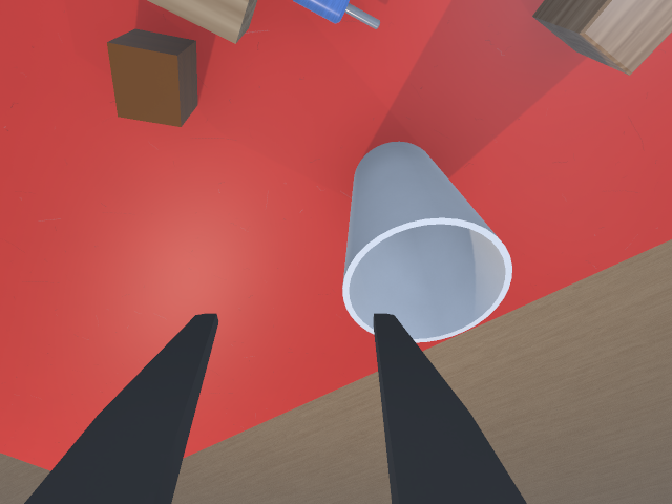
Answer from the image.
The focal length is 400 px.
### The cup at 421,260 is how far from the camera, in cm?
roughly 24.3 centimetres

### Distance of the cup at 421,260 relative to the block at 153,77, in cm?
roughly 17.3 centimetres

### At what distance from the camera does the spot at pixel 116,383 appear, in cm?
roughly 40.0 centimetres

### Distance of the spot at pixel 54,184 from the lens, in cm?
roughly 26.3 centimetres

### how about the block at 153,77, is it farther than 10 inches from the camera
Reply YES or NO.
NO

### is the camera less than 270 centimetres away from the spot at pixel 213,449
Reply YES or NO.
YES

